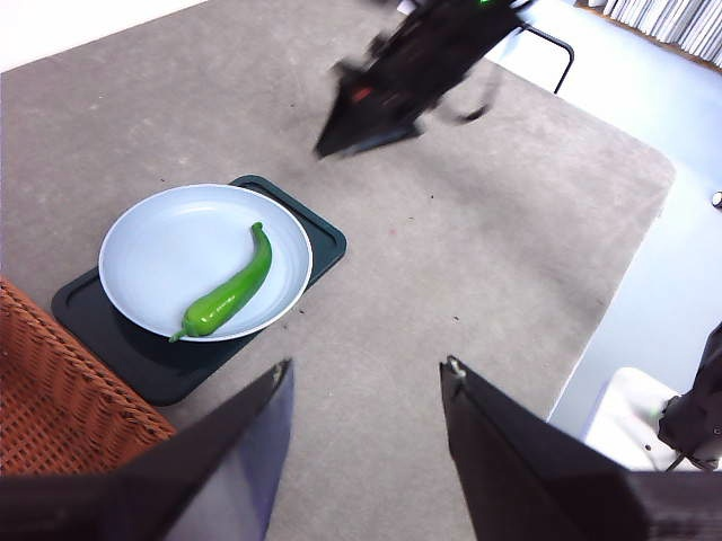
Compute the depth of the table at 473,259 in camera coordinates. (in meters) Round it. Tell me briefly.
0.61 m from the camera.
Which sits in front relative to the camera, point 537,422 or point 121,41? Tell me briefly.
I'd say point 537,422.
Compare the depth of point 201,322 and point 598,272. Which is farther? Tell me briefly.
Point 598,272 lies farther out.
